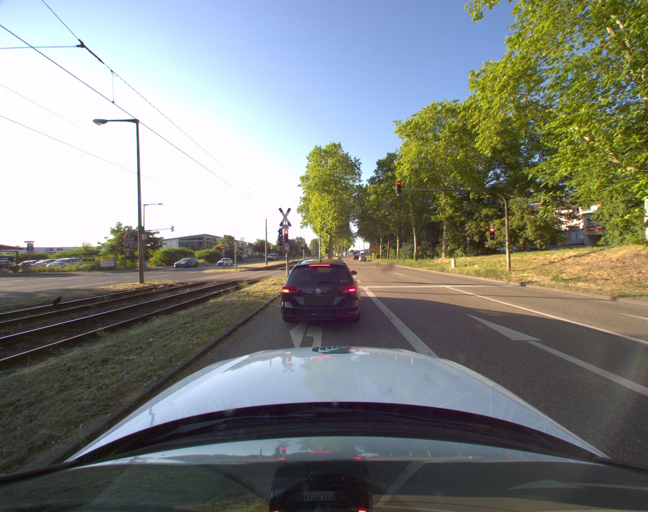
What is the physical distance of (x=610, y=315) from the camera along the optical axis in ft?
19.3

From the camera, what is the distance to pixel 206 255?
6011 cm

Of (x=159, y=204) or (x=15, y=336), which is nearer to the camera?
(x=15, y=336)

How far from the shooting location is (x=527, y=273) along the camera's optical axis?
44.7 ft

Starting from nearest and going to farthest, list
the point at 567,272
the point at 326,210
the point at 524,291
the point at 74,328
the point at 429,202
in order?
the point at 74,328 → the point at 524,291 → the point at 567,272 → the point at 326,210 → the point at 429,202

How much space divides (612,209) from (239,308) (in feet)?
93.9

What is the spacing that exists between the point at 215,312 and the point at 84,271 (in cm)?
3898

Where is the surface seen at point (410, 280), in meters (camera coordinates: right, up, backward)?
(4.90, -1.53, -14.47)

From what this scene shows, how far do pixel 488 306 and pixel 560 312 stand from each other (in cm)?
154

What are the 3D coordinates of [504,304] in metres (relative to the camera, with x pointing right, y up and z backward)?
(5.30, -1.48, -7.30)

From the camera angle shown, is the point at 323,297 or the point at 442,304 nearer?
the point at 323,297

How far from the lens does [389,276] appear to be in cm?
1745

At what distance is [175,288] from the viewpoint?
41.4ft

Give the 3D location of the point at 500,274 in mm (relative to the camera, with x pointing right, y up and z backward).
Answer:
(9632, -1107, -13620)

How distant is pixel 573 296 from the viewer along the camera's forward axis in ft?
27.5

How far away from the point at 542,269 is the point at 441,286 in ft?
22.7

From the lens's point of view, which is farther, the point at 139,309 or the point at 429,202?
the point at 429,202

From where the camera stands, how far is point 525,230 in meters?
24.1

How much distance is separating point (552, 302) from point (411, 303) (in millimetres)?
4245

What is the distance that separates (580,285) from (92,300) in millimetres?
19595

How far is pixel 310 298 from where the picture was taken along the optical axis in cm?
489

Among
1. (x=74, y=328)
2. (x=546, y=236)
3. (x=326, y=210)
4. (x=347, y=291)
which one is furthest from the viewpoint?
(x=326, y=210)

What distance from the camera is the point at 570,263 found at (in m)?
13.4
